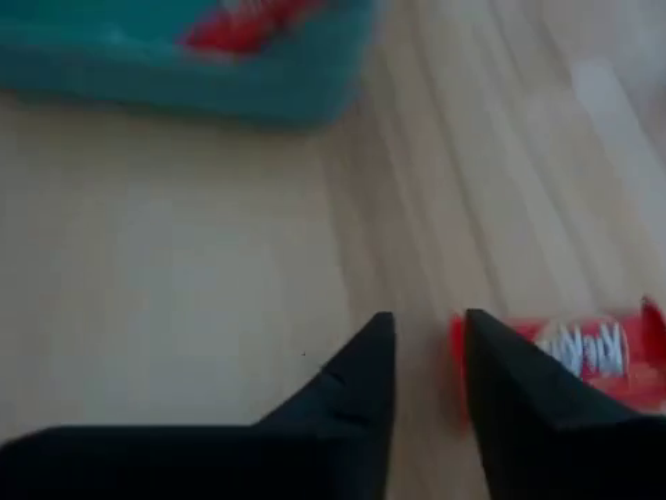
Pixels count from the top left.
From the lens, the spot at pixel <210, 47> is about 13.0 centimeters away.
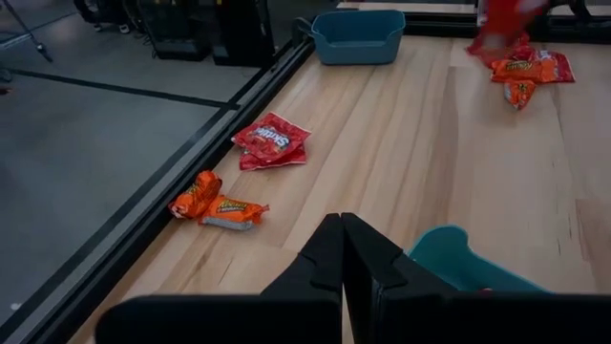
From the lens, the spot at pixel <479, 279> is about 23.4 centimeters away.
